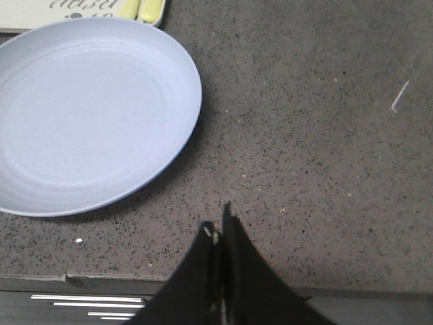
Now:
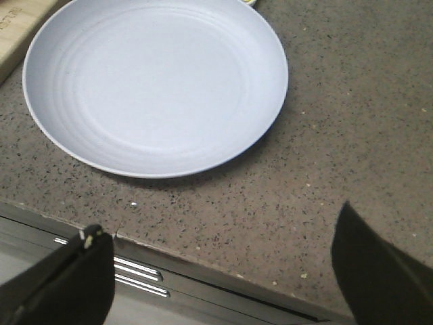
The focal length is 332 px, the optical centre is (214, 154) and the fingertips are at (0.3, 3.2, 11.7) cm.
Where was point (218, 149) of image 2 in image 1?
[151, 165]
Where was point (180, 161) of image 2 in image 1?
[116, 186]
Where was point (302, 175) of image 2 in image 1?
[236, 168]
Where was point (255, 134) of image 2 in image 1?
[182, 141]
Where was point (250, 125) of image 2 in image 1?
[177, 135]
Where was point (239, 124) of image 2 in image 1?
[168, 136]
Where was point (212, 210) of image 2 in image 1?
[158, 225]
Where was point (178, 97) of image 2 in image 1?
[104, 127]
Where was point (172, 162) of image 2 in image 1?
[108, 190]
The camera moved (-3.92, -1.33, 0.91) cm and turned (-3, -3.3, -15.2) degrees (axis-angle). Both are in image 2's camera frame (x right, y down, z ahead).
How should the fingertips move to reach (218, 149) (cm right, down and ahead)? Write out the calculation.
In image 1: (151, 165)
Lens distortion: small
Without the rotation = (151, 165) rotated by (3, 3.3, 15.2) degrees = (172, 134)
Parallax in x = 172 - 218 = -46 px
Pixels from centre = 172 - 214 = -42 px
Depth = (focal length * move right - pixels from centre * move ahead) / parallax = (332 * (-3.92) - (-42) * 0.91) / (-46) = (-1301.44 - (-38.22)) / (-46) = -1263.22 / (-46) = 27.5 cm
Right of the camera = (x - centre x) * depth / focal length = (218 - 214) * 27.5 / 332 = 0.3 cm
Down from the camera = (y - centre y) * depth / focal length = (149 - 154) * 27.5 / 332 = -0.4 cm
Offset = (right, down, depth) - fingertips = (0.3, -0.4, 27.5) - (0.3, 3.2, 11.7) = (0.0, -3.6, 15.8) cm
Would the fingertips close on that exact spot? no
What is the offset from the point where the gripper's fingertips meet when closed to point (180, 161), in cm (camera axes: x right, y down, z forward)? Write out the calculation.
In image 1: (116, 186)
Lens distortion: small
Without the rotation = (116, 186) rotated by (3, 3.3, 15.2) degrees = (134, 145)
Parallax in x = 134 - 180 = -46 px
Pixels from centre = 134 - 214 = -80 px
Depth = (focal length * move right - pixels from centre * move ahead) / parallax = (332 * (-3.92) - (-80) * 0.91) / (-46) = (-1301.44 - (-72.8)) / (-46) = -1228.64 / (-46) = 26.7 cm
Right of the camera = (x - centre x) * depth / focal length = (180 - 214) * 26.7 / 332 = -2.7 cm
Down from the camera = (y - centre y) * depth / focal length = (161 - 154) * 26.7 / 332 = 0.6 cm
Offset = (right, down, depth) - fingertips = (-2.7, 0.6, 26.7) - (0.3, 3.2, 11.7) = (-3.0, -2.6, 15.0) cm
Would the fingertips close on that exact spot? no
